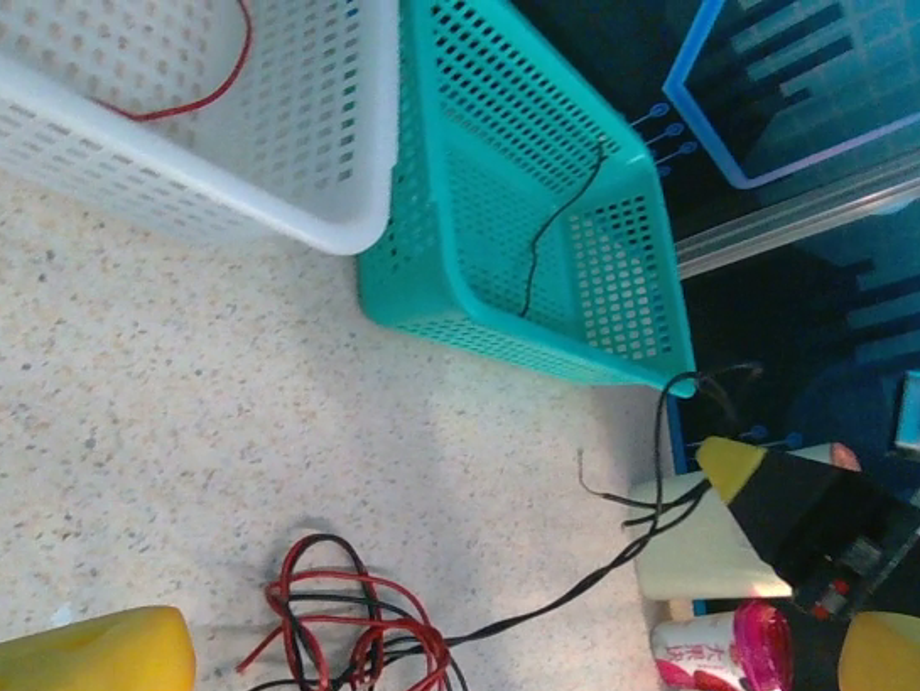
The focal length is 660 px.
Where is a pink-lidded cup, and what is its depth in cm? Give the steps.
Location: (735, 654)
Opposite edges: (663, 679), (791, 646)
Apparent size = sqrt((791 - 663)**2 + (679 - 646)**2) = 132 px
Real size ~ 12.4 cm
Depth = focal length * real size / apparent size = 660 * 12.4 / 132 = 62.0 cm
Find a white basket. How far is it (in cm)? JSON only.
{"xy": [292, 152], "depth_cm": 32.5}
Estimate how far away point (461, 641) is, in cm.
43.2
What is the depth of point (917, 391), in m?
0.314
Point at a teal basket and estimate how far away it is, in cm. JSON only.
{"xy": [507, 134], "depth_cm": 57.7}
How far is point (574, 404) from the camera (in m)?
0.630
